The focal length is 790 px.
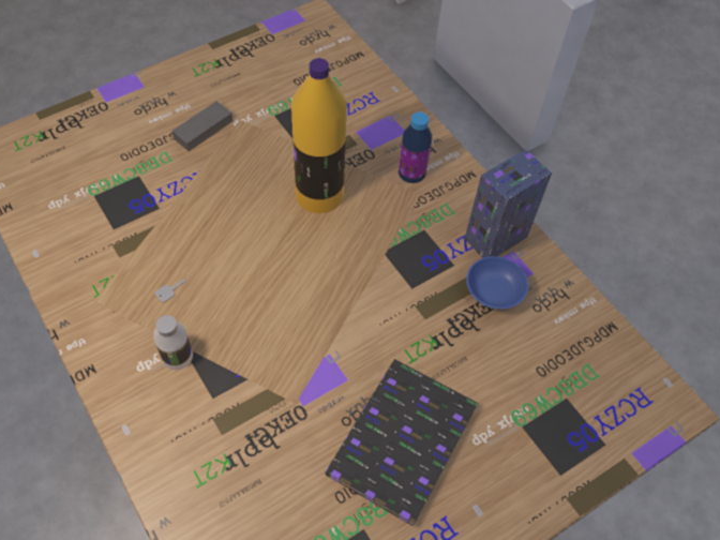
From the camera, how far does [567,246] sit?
225.0cm

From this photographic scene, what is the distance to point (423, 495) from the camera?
113.3 cm

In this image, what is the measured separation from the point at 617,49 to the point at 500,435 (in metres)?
1.910

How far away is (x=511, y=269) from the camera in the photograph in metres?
1.345

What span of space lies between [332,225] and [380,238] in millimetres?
89

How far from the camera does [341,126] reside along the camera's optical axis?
125.3cm

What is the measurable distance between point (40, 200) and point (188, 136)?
0.292 m

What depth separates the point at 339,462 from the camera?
3.787 ft

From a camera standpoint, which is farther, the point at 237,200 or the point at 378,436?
the point at 237,200

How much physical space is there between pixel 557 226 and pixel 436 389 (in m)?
1.195

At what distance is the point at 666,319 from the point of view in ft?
7.002

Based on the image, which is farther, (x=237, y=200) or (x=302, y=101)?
(x=237, y=200)

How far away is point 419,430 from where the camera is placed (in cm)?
118.6

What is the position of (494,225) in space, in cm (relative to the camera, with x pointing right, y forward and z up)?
(21.8, 129.2, 7.2)

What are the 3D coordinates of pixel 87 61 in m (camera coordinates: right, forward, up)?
(-0.902, 2.579, 0.690)

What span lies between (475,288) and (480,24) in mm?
1263

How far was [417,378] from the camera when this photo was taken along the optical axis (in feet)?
4.041

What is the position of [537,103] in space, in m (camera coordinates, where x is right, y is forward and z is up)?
(0.506, 2.277, 0.476)

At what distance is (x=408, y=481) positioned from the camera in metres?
1.143

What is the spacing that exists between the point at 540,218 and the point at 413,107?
33.99 inches
